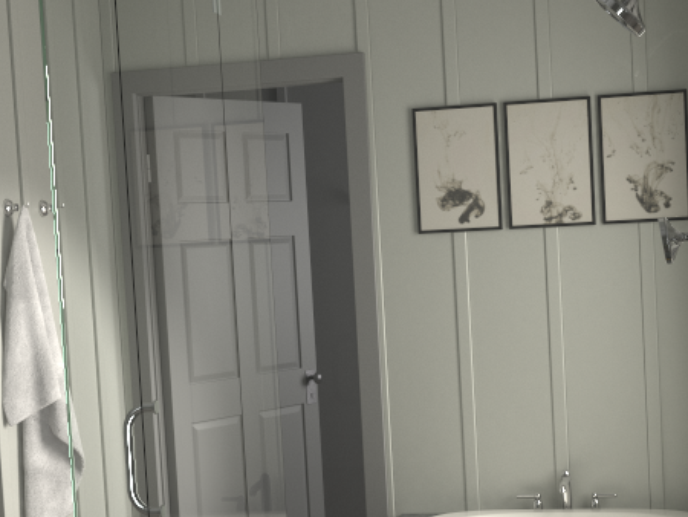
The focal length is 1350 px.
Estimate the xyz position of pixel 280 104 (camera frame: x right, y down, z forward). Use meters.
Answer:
(-0.10, -0.24, 2.15)

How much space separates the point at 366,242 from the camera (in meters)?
2.12

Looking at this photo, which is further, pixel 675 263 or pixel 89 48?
pixel 89 48

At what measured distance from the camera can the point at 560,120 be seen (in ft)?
6.71

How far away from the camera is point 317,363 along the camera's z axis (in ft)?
7.05

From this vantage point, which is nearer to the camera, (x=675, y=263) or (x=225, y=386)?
(x=675, y=263)

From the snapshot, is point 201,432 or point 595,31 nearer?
point 595,31

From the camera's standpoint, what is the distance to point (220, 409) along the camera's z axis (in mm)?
2190

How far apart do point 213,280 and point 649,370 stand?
2.31 ft

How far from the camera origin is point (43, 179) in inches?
187

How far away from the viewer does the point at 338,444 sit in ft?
7.03

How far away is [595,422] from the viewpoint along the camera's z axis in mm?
2045

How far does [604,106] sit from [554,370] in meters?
0.41

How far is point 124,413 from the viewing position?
223 cm

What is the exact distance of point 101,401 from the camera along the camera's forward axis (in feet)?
7.35

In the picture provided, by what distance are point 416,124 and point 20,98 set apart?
2.79 m

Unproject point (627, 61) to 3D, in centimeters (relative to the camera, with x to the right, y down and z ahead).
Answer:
(42, -29, 202)

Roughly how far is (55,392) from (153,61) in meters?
2.43

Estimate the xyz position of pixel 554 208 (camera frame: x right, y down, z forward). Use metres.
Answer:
(0.32, -0.08, 2.05)

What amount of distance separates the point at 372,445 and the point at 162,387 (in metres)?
0.36

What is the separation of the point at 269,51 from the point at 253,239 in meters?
0.30
